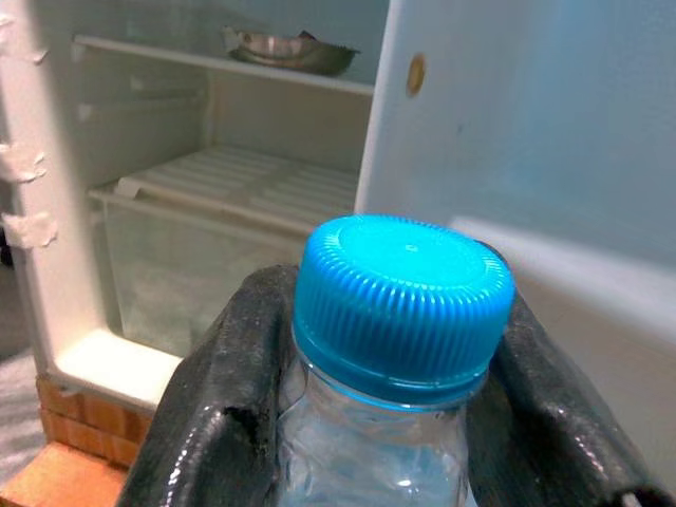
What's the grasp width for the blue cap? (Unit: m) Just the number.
0.032

